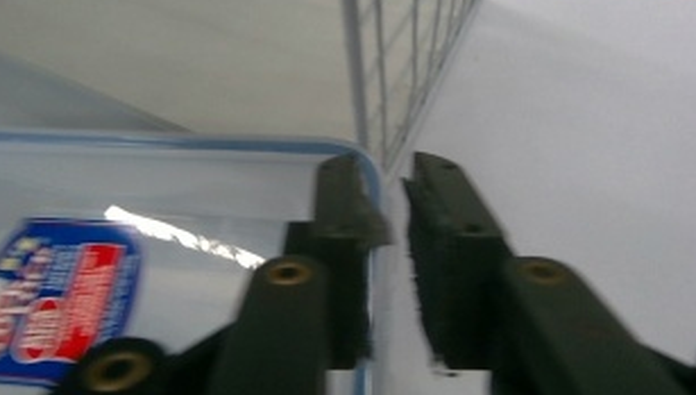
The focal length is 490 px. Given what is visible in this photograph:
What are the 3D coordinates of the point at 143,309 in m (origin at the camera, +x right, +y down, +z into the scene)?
(-0.064, 0.035, 0.155)

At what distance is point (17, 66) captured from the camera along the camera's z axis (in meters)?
0.30

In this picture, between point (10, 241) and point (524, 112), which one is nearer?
point (10, 241)

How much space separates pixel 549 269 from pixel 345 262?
3.0 centimetres

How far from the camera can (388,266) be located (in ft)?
0.74

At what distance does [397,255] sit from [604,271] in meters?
0.09

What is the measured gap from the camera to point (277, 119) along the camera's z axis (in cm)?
24.8

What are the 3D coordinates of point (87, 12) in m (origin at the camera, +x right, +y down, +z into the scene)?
(-0.161, -0.114, 0.295)

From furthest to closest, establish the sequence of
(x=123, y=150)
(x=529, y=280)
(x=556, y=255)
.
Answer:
1. (x=556, y=255)
2. (x=123, y=150)
3. (x=529, y=280)

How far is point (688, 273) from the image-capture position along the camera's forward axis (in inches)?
8.40

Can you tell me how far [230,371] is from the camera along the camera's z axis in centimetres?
5.4

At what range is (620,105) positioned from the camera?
252 millimetres

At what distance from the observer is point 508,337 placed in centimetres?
7.0

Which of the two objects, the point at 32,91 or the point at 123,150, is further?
the point at 32,91

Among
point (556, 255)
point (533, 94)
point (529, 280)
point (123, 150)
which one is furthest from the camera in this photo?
point (533, 94)

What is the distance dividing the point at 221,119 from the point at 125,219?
0.313 feet

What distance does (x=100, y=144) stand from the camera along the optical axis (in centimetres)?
18.0

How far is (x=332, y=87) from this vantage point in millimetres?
253

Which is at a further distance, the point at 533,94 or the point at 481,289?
the point at 533,94

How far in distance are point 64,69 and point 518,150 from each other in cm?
25.6

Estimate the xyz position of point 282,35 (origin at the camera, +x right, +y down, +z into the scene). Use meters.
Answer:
(-0.037, -0.091, 0.272)

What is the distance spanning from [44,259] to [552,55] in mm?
257
